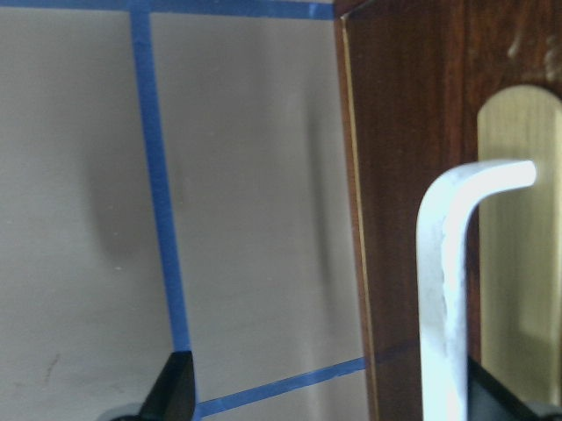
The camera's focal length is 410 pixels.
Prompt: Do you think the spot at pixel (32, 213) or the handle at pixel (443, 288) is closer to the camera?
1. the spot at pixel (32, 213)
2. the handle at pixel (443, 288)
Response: 2

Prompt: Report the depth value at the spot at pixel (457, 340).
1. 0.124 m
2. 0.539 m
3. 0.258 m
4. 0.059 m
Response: 1

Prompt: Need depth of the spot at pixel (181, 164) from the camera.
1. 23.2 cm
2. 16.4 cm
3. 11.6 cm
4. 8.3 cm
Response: 1

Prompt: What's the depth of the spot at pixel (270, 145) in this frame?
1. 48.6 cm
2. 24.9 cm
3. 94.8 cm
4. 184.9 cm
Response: 2

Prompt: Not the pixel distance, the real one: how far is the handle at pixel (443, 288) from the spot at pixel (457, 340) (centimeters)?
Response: 1.7 cm

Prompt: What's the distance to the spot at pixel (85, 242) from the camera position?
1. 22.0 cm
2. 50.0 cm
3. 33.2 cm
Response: 1

